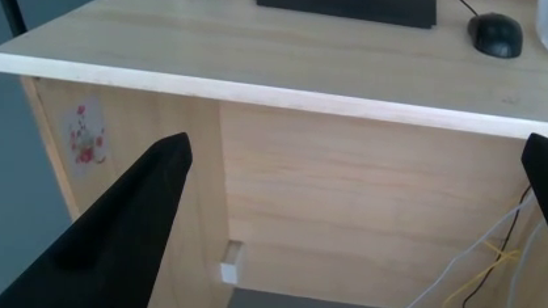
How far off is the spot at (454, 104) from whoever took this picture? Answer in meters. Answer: 0.351 m.
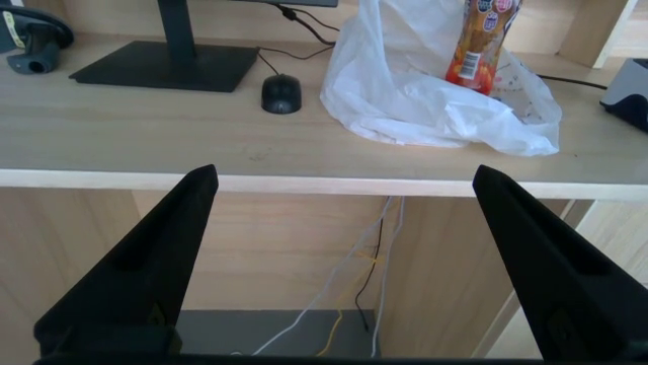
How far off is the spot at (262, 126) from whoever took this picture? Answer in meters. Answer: 0.385 m.
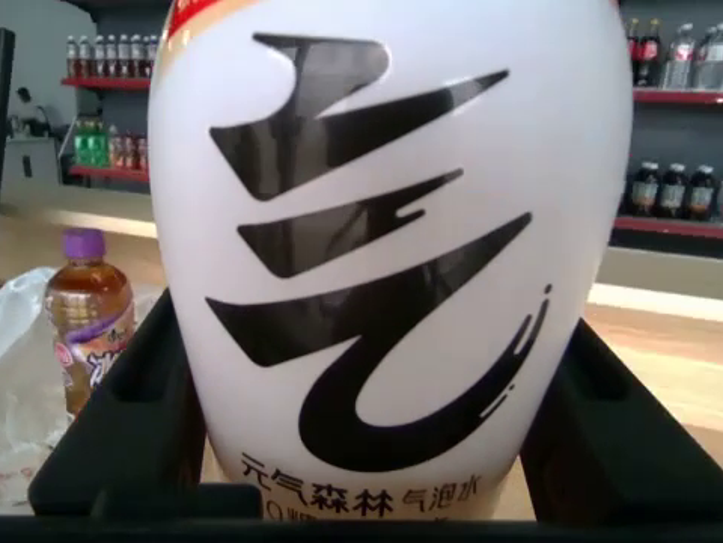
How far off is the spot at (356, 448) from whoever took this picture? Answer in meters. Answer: 0.072 m.
